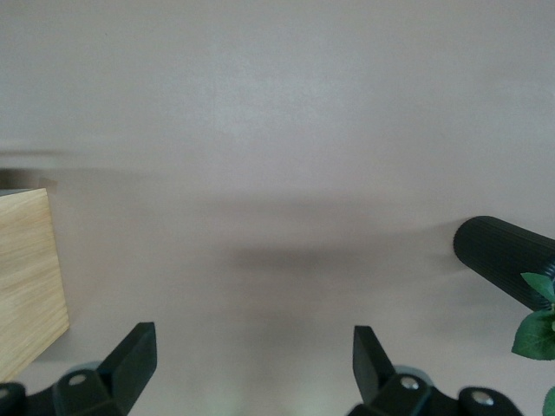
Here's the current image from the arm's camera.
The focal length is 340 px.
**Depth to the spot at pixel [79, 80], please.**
The camera is 51.8 centimeters from the spot at pixel [79, 80].

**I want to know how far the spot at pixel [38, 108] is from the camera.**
Approximately 52.6 centimeters.

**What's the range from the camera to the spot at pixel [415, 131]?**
Its depth is about 53.6 centimeters.

